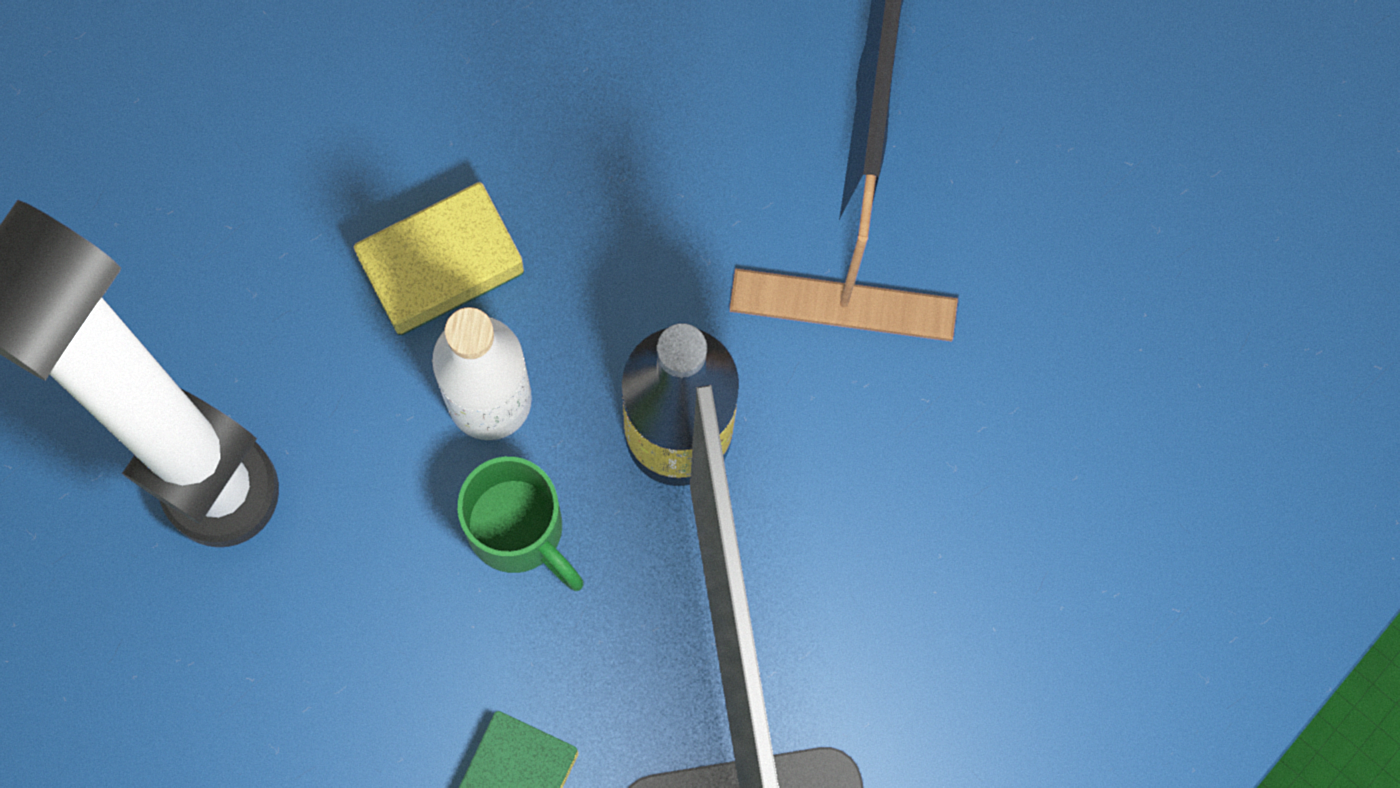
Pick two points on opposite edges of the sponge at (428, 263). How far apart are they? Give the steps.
Physical size ≈ 10.2 cm
Edge pixels: (375, 291), (504, 226)
Apparent size = √((504 - 375)² + (291 - 226)²) = 144 px
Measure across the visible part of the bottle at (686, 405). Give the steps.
Physical size ≈ 7.3 cm
Edge pixels: (623, 405), (736, 405)
Apparent size = 736 - 623 = 113 px
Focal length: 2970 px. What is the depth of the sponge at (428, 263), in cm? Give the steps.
Depth = focal length · physical size / apparent size = 2970 · 10.2 / 144 = 210.4 cm
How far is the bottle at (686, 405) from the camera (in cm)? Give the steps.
Depth = focal length · physical size / apparent size = 2970 · 7.3 / 113 = 191.9 cm
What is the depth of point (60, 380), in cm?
159.0
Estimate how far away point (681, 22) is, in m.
2.166
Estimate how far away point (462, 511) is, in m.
2.006
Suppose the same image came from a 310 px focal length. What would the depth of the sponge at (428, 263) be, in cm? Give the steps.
Depth = focal length · physical size / apparent size = 310 · 10.2 / 144 = 22.0 cm
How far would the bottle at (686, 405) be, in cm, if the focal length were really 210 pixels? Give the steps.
Depth = focal length · physical size / apparent size = 210 · 7.3 / 113 = 13.6 cm
